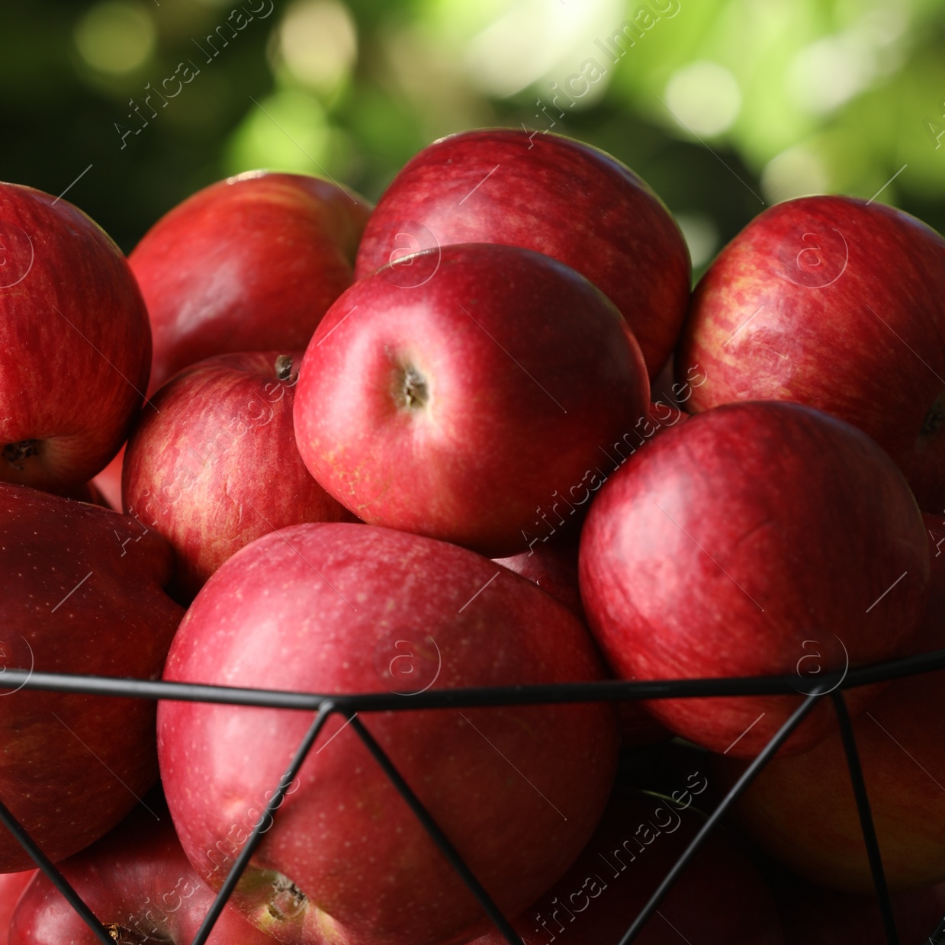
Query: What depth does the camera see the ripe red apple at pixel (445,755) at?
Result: 38.1 cm
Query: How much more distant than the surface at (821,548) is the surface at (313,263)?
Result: 11.7 cm
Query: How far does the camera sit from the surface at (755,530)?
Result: 38.7 cm
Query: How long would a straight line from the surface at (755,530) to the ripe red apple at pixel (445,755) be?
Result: 6.6 cm
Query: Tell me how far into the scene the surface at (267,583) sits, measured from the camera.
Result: 40.1 cm
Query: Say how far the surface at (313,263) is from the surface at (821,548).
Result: 16.8 cm
